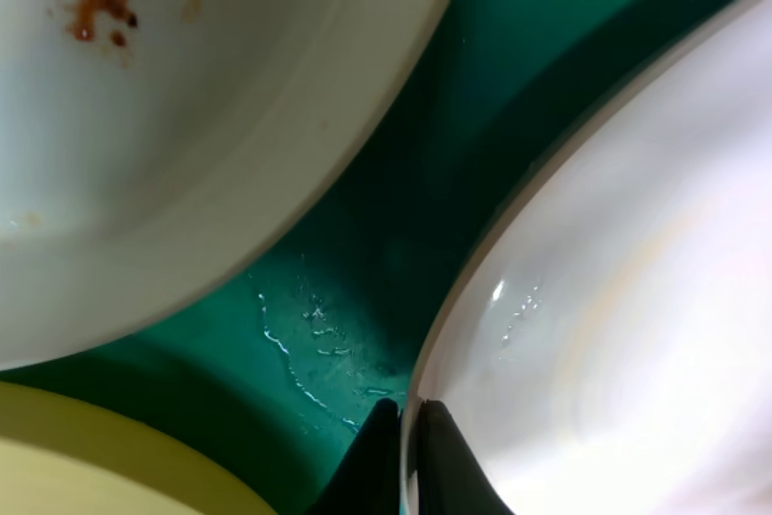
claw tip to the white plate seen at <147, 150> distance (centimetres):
6.8
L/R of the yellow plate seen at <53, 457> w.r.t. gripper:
left
